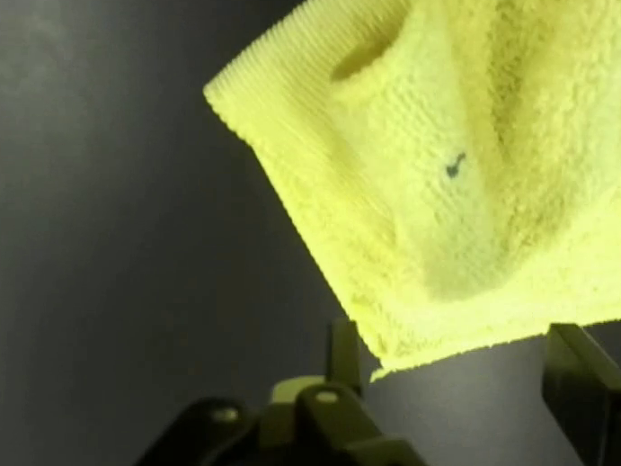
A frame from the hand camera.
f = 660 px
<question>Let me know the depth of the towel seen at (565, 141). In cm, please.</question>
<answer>roughly 16.2 cm</answer>
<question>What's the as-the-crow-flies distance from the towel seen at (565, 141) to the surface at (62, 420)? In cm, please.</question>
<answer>roughly 24.7 cm</answer>
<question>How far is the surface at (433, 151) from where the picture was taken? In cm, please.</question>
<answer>roughly 17.0 cm</answer>
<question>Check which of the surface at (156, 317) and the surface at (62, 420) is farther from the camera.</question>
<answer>the surface at (62, 420)</answer>
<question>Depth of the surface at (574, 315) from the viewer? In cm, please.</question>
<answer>roughly 20.4 cm</answer>
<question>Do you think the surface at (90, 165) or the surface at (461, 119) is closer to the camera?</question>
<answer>the surface at (461, 119)</answer>
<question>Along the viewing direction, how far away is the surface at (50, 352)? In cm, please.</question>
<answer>roughly 27.6 cm</answer>
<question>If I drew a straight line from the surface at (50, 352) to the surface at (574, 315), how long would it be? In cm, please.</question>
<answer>roughly 20.6 cm</answer>
